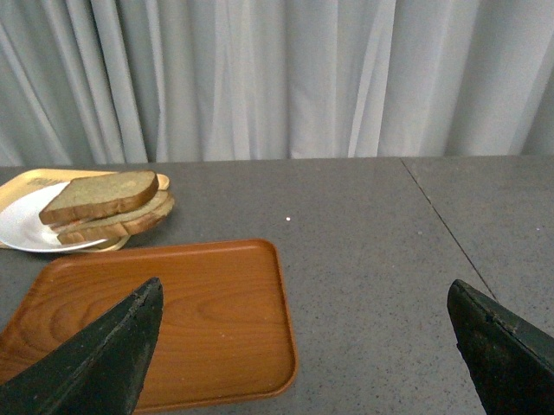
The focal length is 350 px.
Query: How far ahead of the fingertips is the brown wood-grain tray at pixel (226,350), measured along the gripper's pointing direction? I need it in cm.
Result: 15.4 centimetres
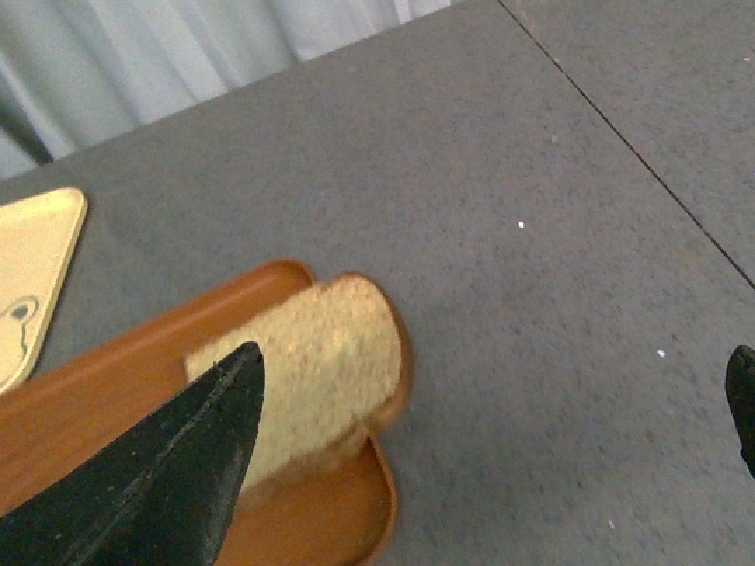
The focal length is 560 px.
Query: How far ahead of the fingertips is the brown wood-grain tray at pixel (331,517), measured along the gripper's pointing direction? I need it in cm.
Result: 10.7 centimetres
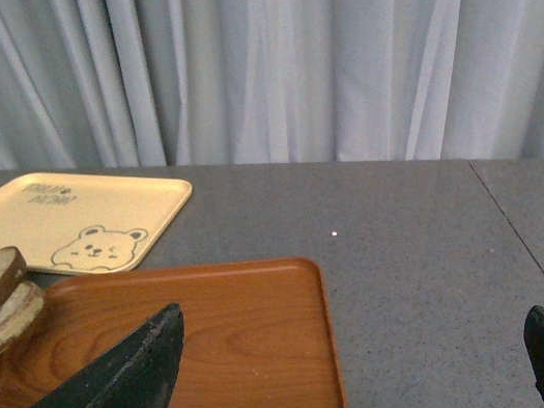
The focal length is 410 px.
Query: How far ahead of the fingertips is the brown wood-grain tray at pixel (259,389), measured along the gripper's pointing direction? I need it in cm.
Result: 15.6 centimetres
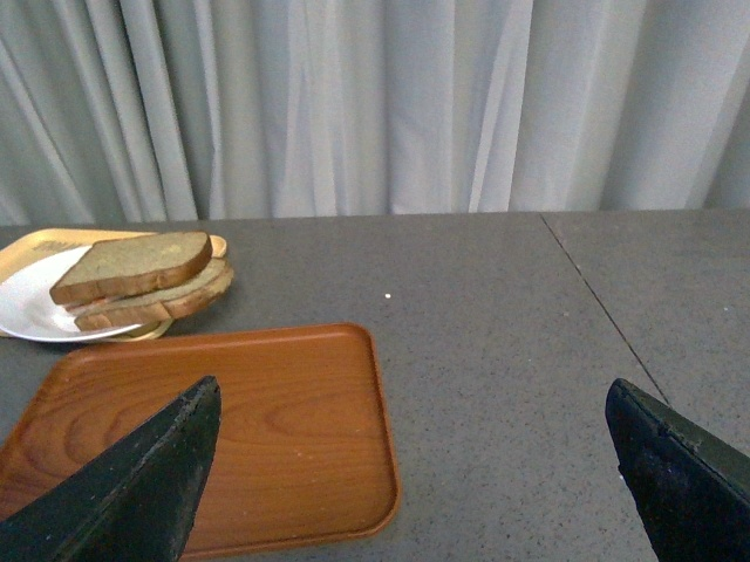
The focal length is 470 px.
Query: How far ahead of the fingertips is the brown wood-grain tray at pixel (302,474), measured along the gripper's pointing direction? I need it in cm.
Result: 15.3 centimetres
